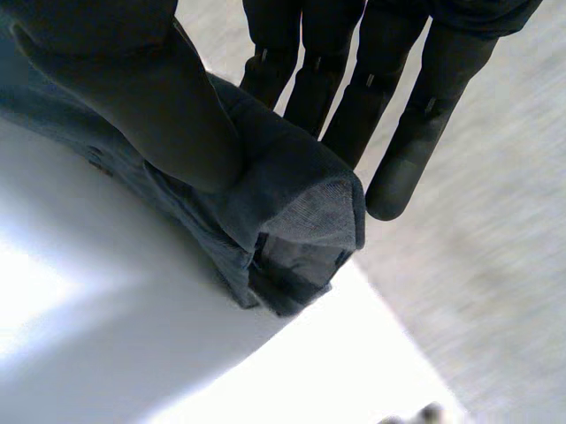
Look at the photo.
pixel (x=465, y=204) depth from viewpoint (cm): 51
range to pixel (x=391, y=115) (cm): 55
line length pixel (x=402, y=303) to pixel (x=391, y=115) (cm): 30
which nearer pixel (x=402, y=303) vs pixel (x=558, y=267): pixel (x=558, y=267)
